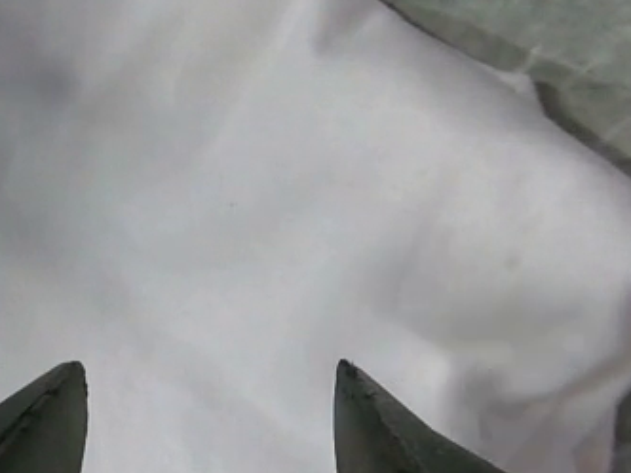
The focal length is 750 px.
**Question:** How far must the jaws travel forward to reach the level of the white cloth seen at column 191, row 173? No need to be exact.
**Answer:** 9 centimeters

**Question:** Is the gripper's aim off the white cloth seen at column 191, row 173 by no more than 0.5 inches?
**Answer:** no

